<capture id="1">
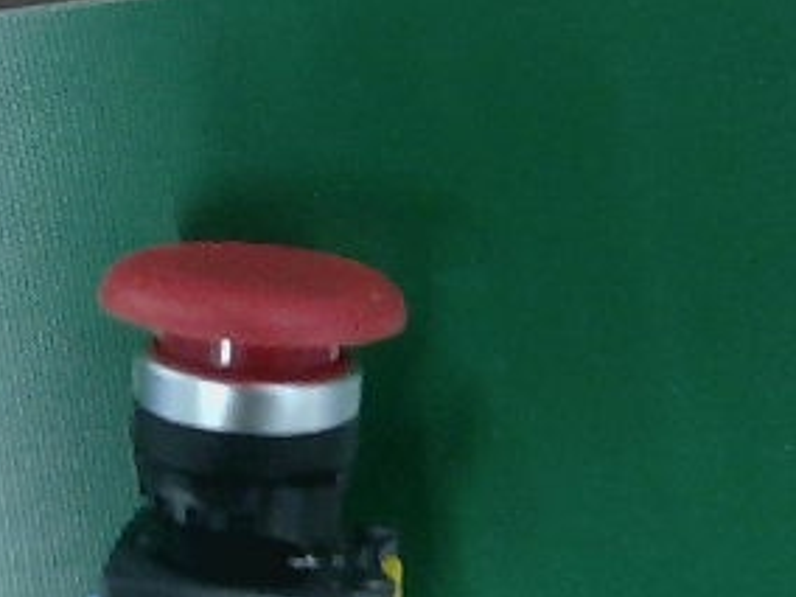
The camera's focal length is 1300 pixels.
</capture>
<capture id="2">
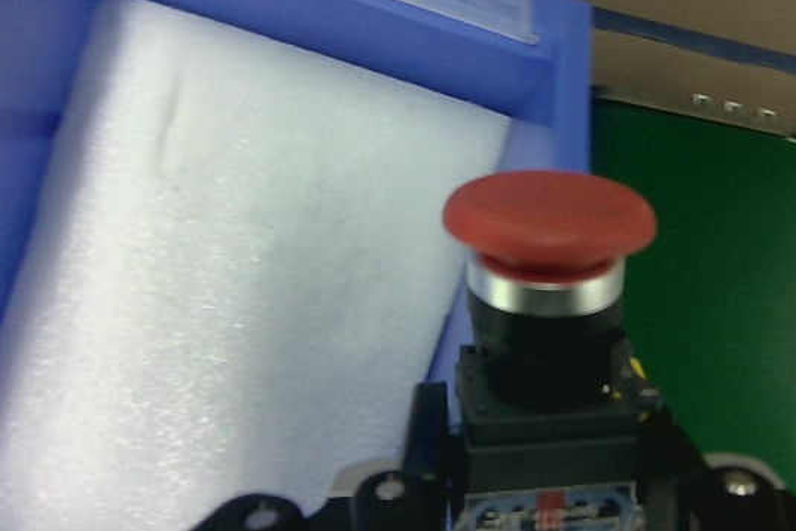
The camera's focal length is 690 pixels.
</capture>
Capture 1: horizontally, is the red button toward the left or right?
left
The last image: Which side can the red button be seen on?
right
